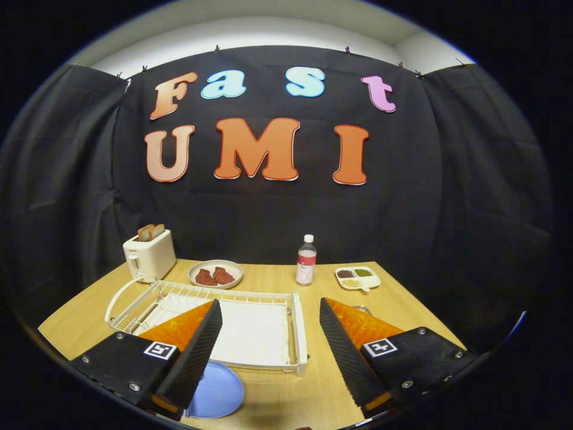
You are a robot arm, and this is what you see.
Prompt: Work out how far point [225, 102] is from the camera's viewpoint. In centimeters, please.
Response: 70.7 cm.

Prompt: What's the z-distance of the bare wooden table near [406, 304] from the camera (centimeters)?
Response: 46.9 cm.

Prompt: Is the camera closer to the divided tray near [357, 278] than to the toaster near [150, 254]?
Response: No.

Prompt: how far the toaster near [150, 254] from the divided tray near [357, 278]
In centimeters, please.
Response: 71.0 cm.

